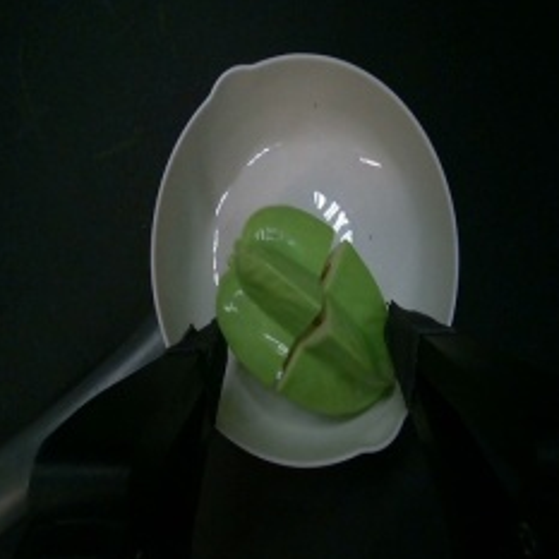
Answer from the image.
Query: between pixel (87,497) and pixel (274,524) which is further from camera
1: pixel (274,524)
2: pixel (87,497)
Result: 1: pixel (274,524)
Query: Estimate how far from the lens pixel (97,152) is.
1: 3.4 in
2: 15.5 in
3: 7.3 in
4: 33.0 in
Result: 3: 7.3 in
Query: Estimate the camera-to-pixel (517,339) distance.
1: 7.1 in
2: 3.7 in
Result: 1: 7.1 in
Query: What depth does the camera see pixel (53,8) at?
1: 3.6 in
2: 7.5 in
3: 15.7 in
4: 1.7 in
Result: 2: 7.5 in
